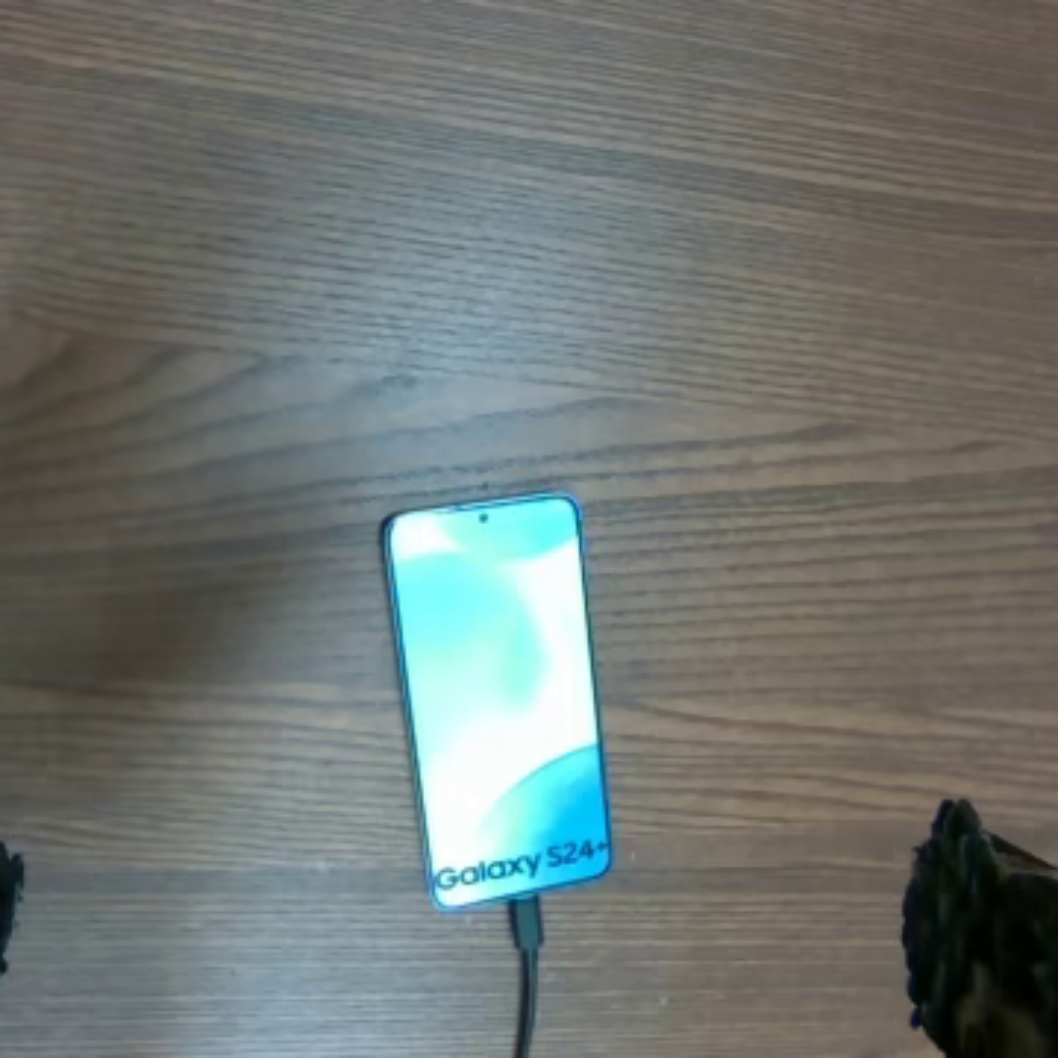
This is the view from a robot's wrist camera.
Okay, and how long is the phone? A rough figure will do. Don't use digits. Sixteen centimetres.
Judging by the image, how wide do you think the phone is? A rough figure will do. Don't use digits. Seven centimetres.
